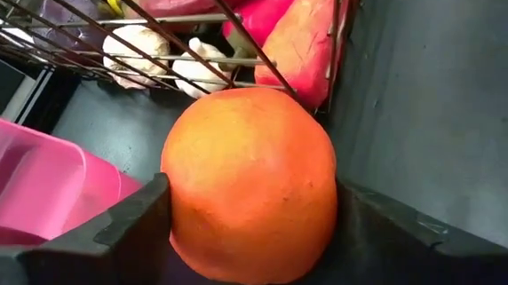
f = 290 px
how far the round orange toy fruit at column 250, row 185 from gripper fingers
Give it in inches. 0.9
